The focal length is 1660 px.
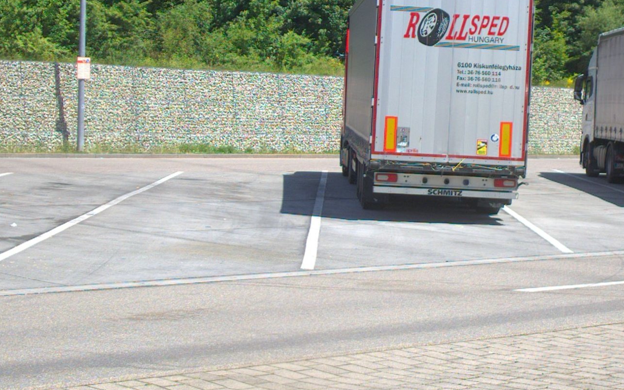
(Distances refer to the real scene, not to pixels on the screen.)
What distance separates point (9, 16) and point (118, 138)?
16.6ft

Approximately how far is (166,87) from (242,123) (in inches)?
123

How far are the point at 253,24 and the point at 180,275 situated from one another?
3922 cm

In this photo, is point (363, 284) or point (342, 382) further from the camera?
point (363, 284)

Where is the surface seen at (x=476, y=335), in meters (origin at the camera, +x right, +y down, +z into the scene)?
(1.24, 1.06, 12.53)

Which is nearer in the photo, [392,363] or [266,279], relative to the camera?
[392,363]

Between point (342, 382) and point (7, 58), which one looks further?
point (7, 58)

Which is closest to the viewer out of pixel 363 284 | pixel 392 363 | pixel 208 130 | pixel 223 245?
pixel 392 363

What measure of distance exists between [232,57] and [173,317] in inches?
1678

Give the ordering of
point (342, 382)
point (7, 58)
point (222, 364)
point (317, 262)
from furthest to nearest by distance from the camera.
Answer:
point (7, 58) > point (317, 262) > point (222, 364) > point (342, 382)

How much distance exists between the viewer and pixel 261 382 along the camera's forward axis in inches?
364

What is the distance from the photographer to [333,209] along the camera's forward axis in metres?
28.8

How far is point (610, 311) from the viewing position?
14.3 meters

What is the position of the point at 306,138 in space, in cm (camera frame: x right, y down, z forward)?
(-18, -183, 5461)

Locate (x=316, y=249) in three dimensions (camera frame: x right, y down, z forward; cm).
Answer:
(5, 70, 2155)

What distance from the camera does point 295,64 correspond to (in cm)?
5794

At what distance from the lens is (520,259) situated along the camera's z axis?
21.1 metres

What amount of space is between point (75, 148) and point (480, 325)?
3465 centimetres

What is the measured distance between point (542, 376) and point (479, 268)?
9.71 m

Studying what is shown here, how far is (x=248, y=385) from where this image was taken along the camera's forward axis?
9.05 meters

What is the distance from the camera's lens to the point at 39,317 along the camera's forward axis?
1370 cm

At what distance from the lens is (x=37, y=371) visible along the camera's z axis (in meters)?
10.4

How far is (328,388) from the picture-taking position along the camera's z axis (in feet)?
29.4
